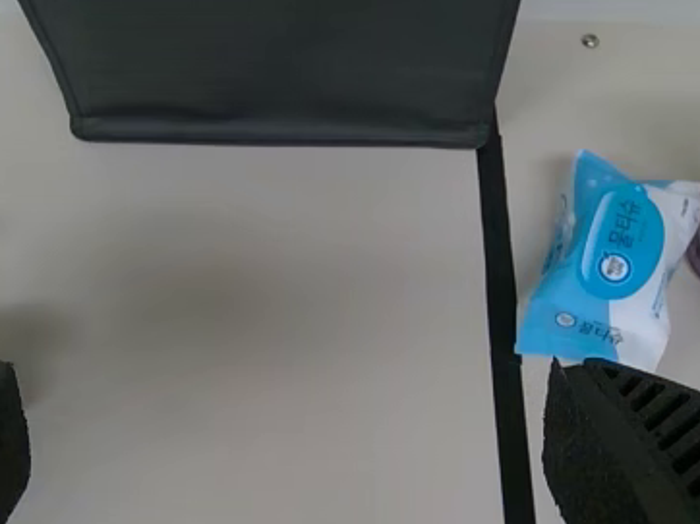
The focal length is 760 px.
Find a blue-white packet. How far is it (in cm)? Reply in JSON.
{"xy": [623, 232], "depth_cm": 45.0}
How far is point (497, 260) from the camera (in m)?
0.51
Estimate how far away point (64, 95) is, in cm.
51.8
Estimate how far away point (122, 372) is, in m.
0.47
